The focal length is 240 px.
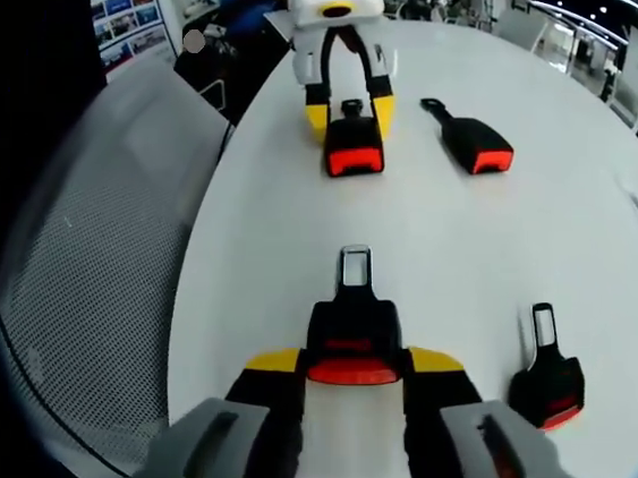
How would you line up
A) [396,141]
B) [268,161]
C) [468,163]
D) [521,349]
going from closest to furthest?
[521,349], [468,163], [396,141], [268,161]

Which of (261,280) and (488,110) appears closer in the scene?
(261,280)

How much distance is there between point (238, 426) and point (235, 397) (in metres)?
0.016

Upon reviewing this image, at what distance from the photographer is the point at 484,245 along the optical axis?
144 mm

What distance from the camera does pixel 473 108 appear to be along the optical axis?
243 mm

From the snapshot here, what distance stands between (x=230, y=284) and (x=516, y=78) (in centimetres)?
66.5

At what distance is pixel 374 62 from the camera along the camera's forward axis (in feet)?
0.573

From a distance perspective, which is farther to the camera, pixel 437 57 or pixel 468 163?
pixel 437 57

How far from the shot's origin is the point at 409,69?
0.345 metres

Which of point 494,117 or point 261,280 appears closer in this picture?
point 261,280

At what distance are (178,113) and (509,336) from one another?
406mm

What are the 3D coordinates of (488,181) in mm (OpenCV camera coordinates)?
(152, -54, 173)

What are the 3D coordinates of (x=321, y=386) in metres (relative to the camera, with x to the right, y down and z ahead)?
(-0.001, 0.087, 0.123)

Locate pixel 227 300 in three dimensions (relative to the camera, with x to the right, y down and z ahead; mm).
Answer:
(-70, 46, 168)

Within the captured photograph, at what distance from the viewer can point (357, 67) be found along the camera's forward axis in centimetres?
38.3

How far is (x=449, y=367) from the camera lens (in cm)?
7.4

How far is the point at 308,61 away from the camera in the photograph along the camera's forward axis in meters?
0.181

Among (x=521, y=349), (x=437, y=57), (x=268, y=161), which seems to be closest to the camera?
(x=521, y=349)

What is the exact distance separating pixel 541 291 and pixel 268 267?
0.206 meters

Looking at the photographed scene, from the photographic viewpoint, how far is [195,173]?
268mm

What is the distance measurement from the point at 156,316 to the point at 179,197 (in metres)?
0.136

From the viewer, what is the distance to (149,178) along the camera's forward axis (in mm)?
209

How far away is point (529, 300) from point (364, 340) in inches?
4.80
